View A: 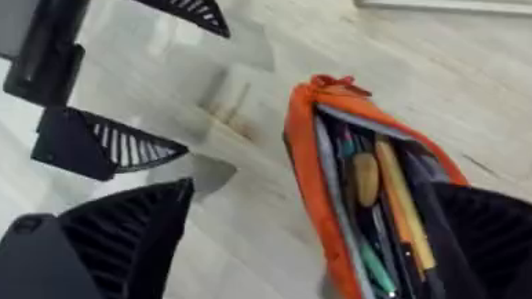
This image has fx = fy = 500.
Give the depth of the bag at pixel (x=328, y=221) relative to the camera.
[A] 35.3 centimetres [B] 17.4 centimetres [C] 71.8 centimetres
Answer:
[A] 35.3 centimetres
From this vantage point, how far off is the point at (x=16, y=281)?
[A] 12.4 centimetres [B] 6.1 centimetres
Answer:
[A] 12.4 centimetres
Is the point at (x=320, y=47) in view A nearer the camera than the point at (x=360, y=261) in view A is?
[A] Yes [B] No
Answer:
[B] No
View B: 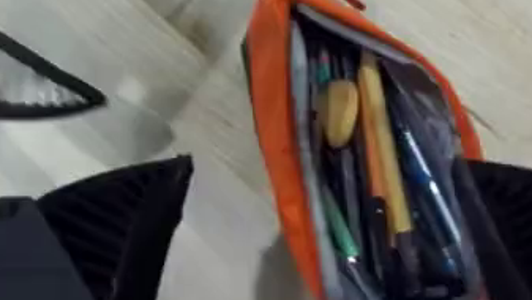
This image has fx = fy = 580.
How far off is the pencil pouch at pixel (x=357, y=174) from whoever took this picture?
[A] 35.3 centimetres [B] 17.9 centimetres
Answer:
[A] 35.3 centimetres
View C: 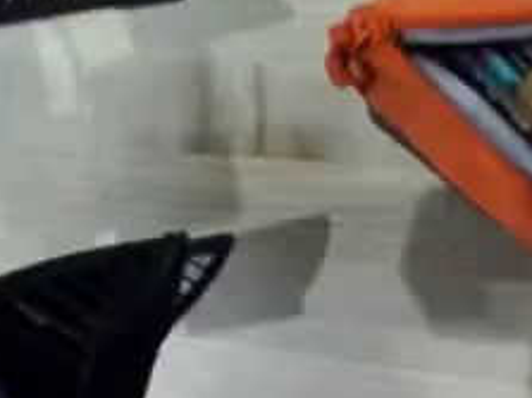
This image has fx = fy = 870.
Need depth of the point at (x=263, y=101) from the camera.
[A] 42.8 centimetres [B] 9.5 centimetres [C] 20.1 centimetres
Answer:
[A] 42.8 centimetres
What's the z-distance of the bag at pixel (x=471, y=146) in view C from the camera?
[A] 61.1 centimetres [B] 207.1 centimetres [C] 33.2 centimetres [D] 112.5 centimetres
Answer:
[C] 33.2 centimetres
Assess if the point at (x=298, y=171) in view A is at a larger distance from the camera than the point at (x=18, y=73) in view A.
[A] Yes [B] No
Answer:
[A] Yes
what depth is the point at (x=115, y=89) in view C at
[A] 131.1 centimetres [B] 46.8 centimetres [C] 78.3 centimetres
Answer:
[B] 46.8 centimetres
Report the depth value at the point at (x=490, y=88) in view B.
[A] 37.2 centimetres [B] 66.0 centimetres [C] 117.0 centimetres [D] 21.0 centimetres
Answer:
[A] 37.2 centimetres
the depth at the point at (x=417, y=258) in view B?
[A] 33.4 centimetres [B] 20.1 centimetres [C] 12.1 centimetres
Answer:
[A] 33.4 centimetres
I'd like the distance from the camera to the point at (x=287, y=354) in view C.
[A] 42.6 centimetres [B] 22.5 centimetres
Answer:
[A] 42.6 centimetres
